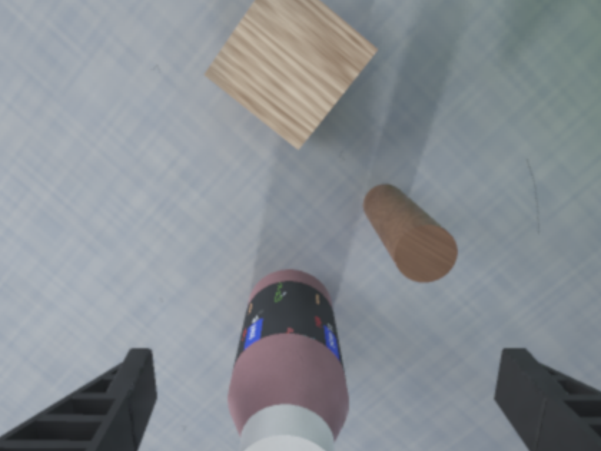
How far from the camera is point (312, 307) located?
0.630 feet

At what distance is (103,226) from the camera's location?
219 millimetres

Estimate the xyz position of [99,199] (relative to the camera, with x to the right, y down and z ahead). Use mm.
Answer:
(-103, -13, 215)

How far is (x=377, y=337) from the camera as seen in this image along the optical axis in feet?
0.782

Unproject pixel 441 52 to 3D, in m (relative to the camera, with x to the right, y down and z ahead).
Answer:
(0.061, -0.076, 0.200)

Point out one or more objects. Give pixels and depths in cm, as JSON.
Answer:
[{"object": "cylinder", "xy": [409, 235], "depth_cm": 14.9}, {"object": "cube", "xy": [289, 59], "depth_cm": 15.7}, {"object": "bottle", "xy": [288, 393], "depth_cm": 14.3}]

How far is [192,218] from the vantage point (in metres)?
0.219

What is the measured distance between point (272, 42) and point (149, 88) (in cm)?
7.6

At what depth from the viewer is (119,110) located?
203 millimetres

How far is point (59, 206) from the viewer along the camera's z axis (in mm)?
216

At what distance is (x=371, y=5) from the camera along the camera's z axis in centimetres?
19.4

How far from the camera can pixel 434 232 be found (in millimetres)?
148
